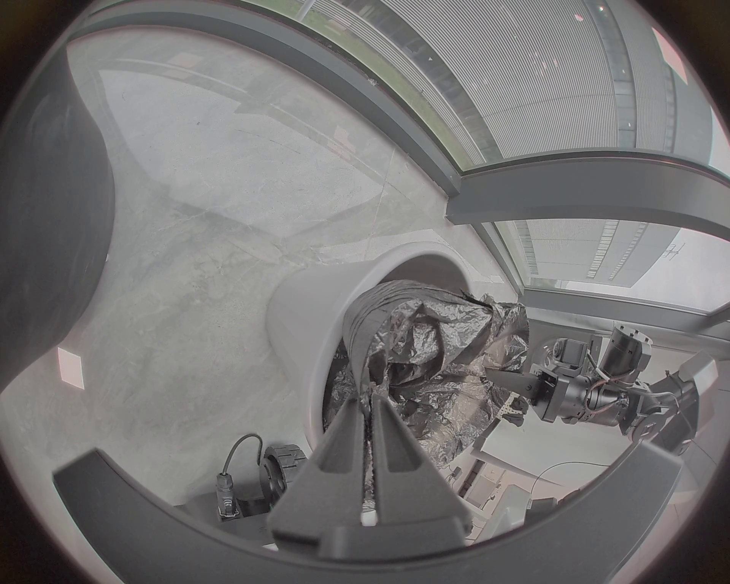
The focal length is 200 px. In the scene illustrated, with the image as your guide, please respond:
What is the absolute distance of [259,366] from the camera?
29.6cm

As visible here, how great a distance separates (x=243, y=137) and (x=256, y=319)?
296 mm

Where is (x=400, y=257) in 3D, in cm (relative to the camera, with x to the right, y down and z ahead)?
(2.3, -2.4, 12.9)

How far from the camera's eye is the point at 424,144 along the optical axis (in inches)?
16.57

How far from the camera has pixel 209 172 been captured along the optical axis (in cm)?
21.2

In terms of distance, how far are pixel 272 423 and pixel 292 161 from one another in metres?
0.479

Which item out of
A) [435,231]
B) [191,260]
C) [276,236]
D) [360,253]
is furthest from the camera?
[435,231]

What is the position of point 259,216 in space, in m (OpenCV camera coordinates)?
(-0.164, -0.118, 0.272)

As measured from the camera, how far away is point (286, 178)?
28.8 cm

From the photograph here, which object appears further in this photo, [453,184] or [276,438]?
[453,184]

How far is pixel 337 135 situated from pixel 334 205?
153mm

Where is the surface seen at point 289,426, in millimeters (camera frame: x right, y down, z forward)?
(-152, 271, 338)

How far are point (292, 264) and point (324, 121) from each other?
29.0 centimetres

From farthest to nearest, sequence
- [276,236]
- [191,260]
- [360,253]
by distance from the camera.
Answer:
[360,253] > [276,236] > [191,260]

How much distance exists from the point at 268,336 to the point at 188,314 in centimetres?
12.9

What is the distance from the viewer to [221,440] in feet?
0.832

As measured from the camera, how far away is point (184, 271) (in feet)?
0.701

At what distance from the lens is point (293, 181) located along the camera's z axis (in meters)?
0.296

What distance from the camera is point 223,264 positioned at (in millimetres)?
248

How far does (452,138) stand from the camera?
0.430 m

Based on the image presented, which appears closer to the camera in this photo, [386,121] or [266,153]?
[266,153]

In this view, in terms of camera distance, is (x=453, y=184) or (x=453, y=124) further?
(x=453, y=184)

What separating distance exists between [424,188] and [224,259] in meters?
0.516
